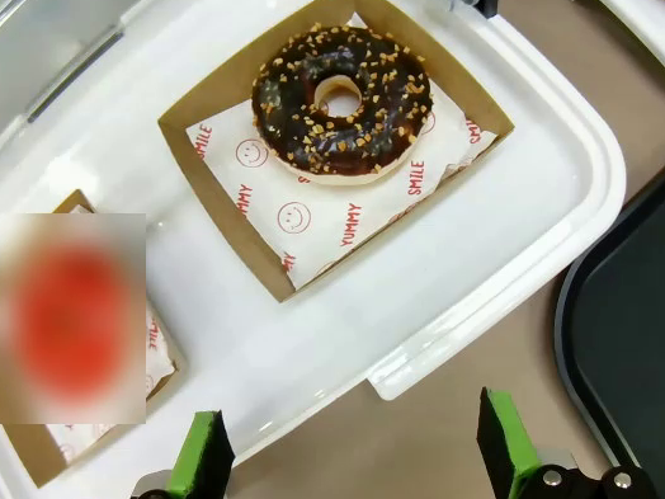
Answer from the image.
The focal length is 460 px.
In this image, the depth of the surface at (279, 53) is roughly 23.4 cm.
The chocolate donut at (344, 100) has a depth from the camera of 24.5 cm.
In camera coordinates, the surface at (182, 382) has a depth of 25.0 cm.
